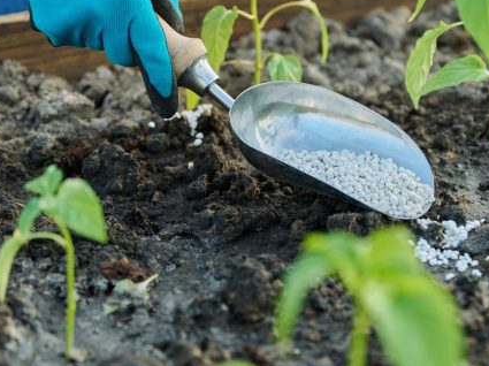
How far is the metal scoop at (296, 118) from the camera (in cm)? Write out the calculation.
Edge pixels: (176, 80), (435, 190)
Physical span ≈ 22.8 cm
Span in pixels = √((435 − 176)² + (190 − 80)²) = 281 px
Focal length ≈ 2260 px
Distance from the camera = focal length × physical span ÷ span in pixels = 2260 × 22.8 ÷ 281 = 183.4 cm
